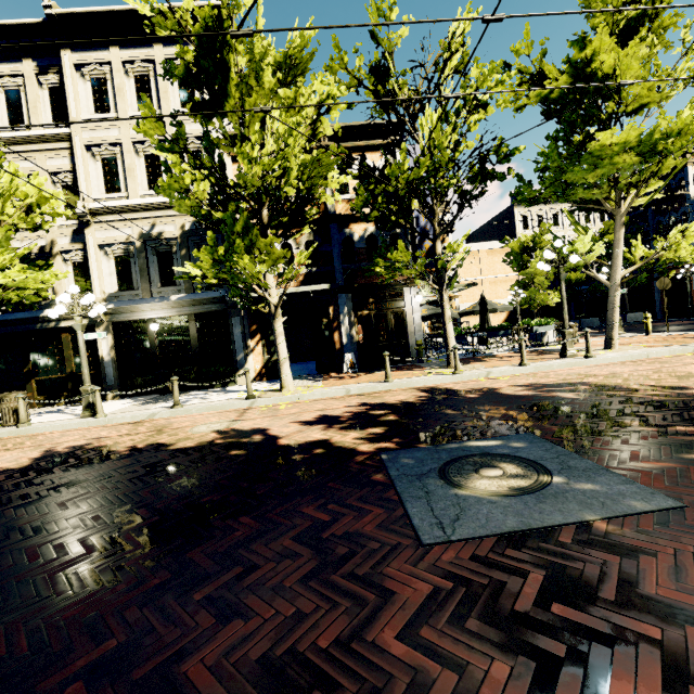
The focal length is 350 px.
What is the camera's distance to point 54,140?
13188mm

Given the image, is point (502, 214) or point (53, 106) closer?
point (53, 106)

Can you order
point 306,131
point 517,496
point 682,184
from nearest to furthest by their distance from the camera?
point 517,496, point 306,131, point 682,184

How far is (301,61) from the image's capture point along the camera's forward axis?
8.86 meters

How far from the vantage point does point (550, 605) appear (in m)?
1.90

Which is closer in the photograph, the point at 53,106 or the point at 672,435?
the point at 672,435

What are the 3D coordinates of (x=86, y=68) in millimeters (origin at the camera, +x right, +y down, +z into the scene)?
(-9823, -10477, 13070)

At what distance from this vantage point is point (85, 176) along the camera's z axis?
43.0 feet

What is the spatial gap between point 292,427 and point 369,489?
318 centimetres

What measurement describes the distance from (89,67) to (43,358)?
1119 cm

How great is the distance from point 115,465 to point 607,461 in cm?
654

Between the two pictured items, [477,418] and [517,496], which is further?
[477,418]

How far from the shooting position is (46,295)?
1040cm

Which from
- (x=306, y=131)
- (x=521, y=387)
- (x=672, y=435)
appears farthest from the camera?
(x=306, y=131)

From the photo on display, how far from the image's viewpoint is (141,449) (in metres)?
6.15

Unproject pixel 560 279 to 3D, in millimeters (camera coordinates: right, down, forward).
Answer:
(6678, -2124, 10875)

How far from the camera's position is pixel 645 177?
973 centimetres

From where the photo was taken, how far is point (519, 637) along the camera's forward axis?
173 cm

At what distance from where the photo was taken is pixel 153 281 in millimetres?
13531

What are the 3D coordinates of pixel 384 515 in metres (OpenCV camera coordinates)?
(0.33, 1.47, 3.02)

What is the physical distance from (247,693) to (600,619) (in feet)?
5.83

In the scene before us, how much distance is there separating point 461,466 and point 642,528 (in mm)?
1598

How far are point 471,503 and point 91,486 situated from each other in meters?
4.73
